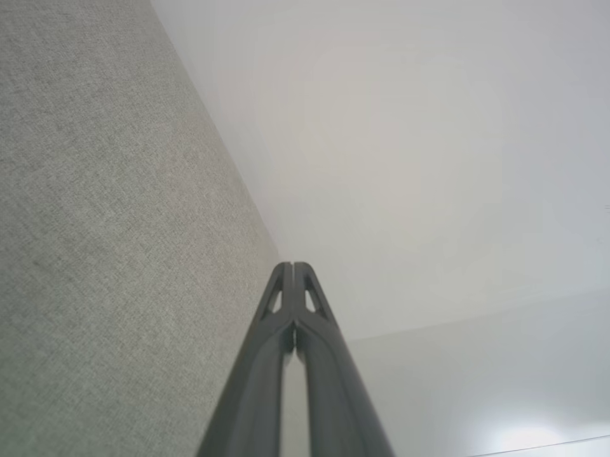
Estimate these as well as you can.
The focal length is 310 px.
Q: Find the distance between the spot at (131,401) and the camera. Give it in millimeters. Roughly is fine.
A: 168 millimetres
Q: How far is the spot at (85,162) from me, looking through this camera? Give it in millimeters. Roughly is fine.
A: 186 millimetres
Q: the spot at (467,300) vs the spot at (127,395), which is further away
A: The spot at (467,300)
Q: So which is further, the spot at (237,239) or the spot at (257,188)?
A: The spot at (257,188)
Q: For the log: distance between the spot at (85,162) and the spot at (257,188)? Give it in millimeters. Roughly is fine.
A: 469 millimetres
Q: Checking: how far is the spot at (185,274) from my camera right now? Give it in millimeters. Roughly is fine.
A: 241 millimetres
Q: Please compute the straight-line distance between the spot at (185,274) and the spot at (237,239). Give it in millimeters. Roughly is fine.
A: 112 millimetres
